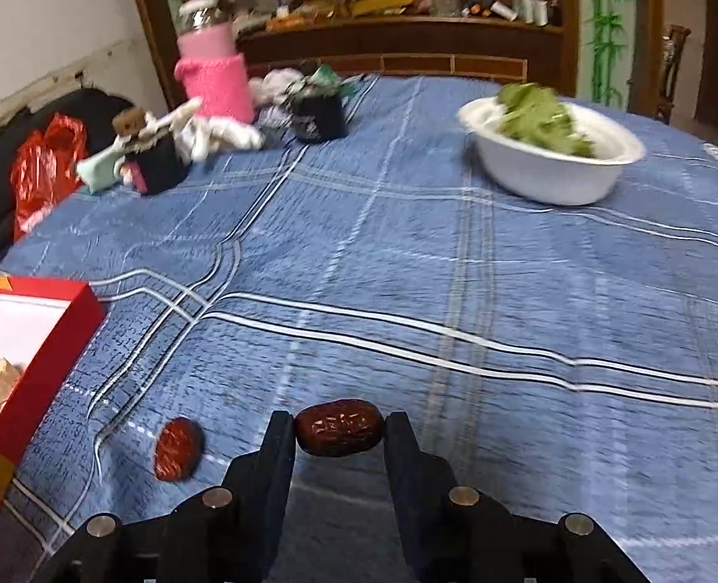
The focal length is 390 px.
1. Guess how far the surface at (239, 143) is from the lens. In mm, please.
349 millimetres.
2. Guess how far the surface at (96, 532) is from the lens. In mm, please.
54 millimetres.
3. Guess how far the surface at (383, 125) is from the lens. In mm, please.
387 millimetres.
4. Guess how far the surface at (452, 173) is from the lens. In mm, please.
304 millimetres.
5. Guess how far the surface at (160, 223) is from the lens. In mm, please.
300 millimetres.
6. Guess how far the surface at (92, 271) is from the lens. In mm, please.
257 millimetres.
7. Measure the straight-line distance from the surface at (92, 271) to the surface at (452, 173). In mm, please.
299 millimetres.
8. Could you work out the distance between the surface at (383, 125) and the surface at (142, 34) in mm?
1715 millimetres.
